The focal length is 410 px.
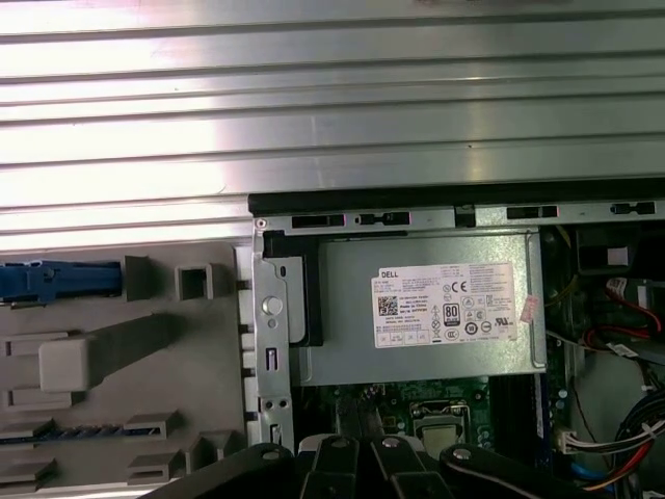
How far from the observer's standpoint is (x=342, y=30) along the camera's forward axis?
15.13 inches

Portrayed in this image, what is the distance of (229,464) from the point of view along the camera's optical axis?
0.099m

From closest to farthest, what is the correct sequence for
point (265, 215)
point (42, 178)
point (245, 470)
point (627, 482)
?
point (245, 470)
point (265, 215)
point (627, 482)
point (42, 178)

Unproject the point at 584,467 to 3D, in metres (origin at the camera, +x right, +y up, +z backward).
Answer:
(0.212, -0.179, -0.342)

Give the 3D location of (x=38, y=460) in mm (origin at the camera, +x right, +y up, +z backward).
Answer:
(-260, -182, -359)

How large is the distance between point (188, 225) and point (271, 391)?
22.2cm

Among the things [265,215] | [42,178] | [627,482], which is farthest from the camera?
[42,178]

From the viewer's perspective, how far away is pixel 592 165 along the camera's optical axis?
38.6cm

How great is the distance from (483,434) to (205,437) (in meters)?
0.244

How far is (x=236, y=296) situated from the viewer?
14.67 inches

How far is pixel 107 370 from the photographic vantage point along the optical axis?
25.4 centimetres

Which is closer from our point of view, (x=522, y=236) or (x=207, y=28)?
(x=522, y=236)

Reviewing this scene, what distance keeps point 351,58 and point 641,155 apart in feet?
0.953

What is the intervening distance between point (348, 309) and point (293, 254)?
0.137 ft

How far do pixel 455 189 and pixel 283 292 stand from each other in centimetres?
10.2

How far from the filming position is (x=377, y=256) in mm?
220

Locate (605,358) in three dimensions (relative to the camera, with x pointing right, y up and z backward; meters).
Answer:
(0.247, -0.094, -0.368)

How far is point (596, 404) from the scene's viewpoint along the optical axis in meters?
0.366

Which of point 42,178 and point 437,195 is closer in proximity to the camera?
point 437,195

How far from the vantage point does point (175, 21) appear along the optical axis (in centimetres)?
38.1

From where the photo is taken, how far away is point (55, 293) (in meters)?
0.253

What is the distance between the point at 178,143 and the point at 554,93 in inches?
14.09

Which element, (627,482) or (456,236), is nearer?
(456,236)
